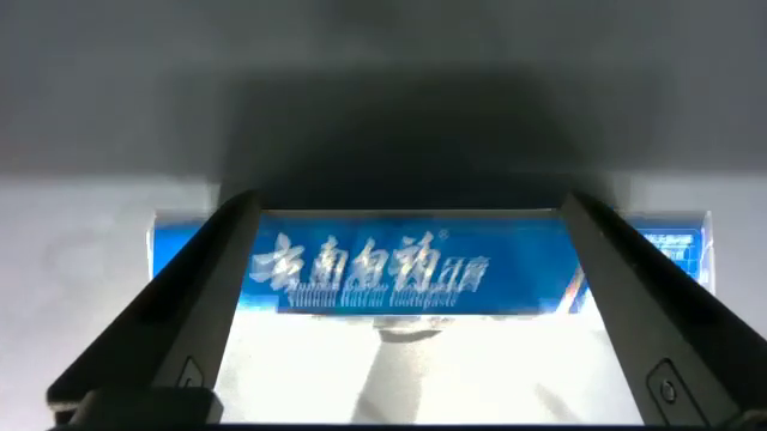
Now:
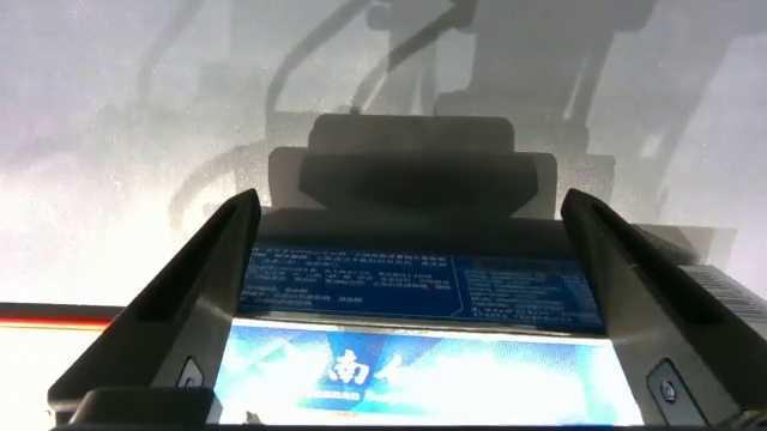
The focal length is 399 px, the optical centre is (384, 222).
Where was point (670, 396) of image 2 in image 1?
on the gripper
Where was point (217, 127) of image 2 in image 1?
hidden
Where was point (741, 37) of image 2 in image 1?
hidden
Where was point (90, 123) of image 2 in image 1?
[103, 272]
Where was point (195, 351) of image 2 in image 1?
on the gripper
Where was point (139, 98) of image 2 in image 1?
[145, 254]
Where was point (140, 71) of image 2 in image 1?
[148, 233]
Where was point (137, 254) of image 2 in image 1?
hidden
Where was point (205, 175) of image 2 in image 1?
hidden
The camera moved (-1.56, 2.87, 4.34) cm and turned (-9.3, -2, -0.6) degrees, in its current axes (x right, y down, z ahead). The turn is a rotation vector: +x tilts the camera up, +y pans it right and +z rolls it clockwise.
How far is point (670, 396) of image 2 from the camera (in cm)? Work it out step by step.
In image 1: it moves with the camera, so can't triangulate
Depth by eye: about 7.9 cm
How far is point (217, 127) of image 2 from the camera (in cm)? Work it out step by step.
In image 1: hidden, so can't triangulate
Depth by eye: about 14.5 cm
